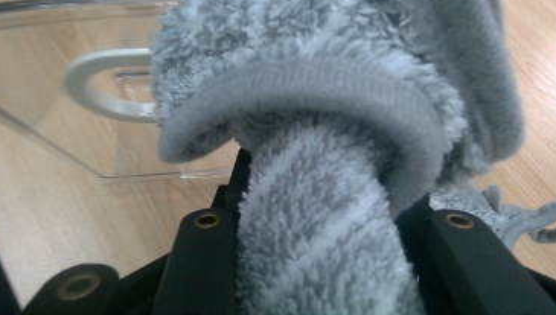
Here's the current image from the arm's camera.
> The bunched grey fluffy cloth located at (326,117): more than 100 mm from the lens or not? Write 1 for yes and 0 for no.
0
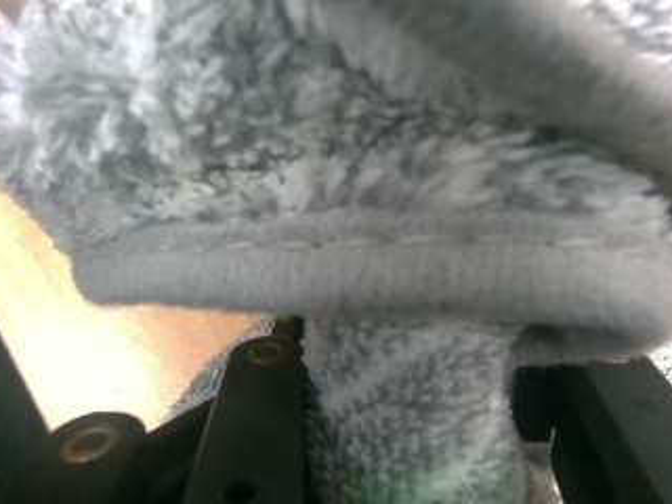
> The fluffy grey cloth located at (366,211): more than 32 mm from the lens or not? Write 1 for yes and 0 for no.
1
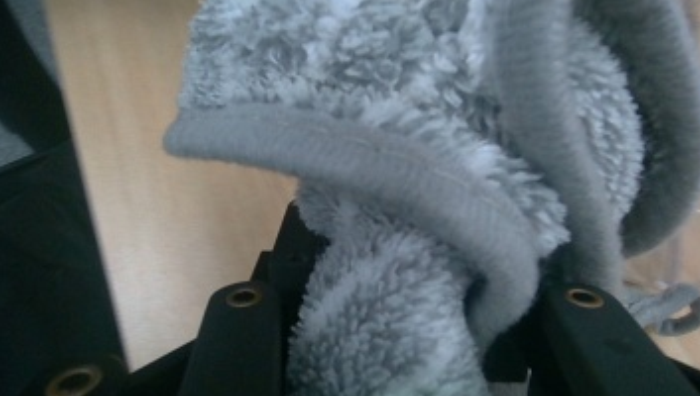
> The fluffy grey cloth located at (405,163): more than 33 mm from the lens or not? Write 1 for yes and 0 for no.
1
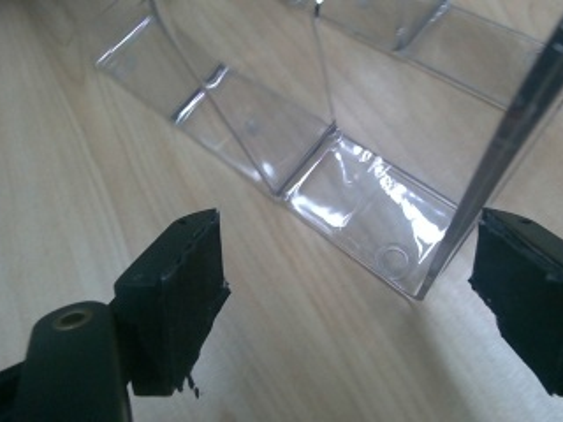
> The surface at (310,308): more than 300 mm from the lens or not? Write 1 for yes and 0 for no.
0
